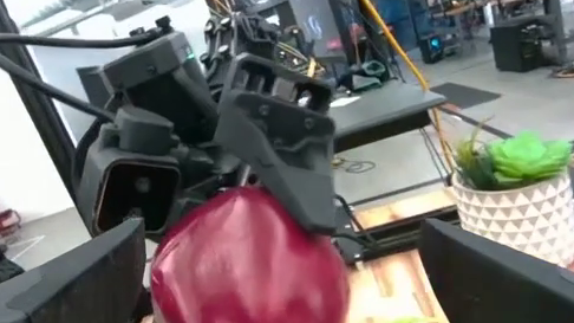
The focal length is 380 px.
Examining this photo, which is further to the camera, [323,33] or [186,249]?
[323,33]

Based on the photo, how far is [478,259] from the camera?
0.087 metres

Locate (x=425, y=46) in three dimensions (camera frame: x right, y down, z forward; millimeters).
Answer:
(1936, -1613, 5594)

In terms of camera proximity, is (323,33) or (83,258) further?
(323,33)

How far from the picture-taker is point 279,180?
15.8 cm

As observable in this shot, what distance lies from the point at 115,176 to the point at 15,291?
14.8cm

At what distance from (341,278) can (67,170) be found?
24.29 inches

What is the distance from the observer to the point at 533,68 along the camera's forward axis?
446.9cm

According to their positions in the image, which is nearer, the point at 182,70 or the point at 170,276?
the point at 170,276

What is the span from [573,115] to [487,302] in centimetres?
358.2

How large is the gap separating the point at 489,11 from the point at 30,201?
20.904 ft

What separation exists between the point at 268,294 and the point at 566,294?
8.1 centimetres

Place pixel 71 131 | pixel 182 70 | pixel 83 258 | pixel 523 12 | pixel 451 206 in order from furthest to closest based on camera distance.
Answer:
pixel 523 12 > pixel 451 206 > pixel 71 131 > pixel 182 70 > pixel 83 258

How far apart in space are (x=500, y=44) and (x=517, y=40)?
278 mm

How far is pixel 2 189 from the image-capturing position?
4.607m

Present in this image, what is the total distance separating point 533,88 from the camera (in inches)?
153.60

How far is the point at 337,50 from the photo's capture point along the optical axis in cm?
94.8

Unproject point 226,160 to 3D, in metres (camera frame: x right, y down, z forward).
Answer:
(-0.037, -0.001, 0.228)

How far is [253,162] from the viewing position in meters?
0.173

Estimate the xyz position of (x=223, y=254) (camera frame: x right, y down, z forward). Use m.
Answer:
(-0.023, 0.033, 0.133)

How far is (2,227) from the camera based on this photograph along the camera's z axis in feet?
15.634

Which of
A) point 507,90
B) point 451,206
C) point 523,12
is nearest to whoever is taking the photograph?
point 451,206

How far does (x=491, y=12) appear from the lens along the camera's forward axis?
16.196 ft
